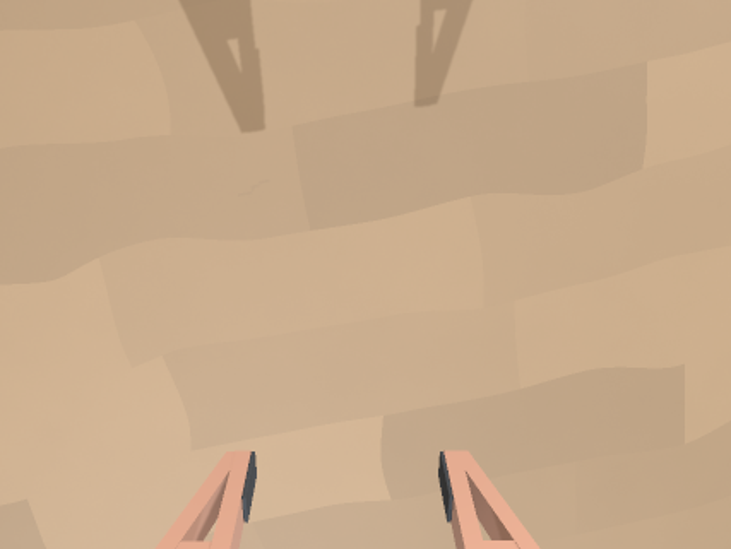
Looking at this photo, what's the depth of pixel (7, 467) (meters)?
It's roughly 0.194 meters from the lens.
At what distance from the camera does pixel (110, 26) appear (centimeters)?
17.2 centimeters from the camera.
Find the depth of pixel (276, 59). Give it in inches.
The depth is 7.1 inches.
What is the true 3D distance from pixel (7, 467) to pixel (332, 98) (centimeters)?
Looks like 14.4 centimeters.
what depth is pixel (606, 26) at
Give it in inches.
Looks like 7.6 inches.
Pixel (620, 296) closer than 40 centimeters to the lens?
Yes
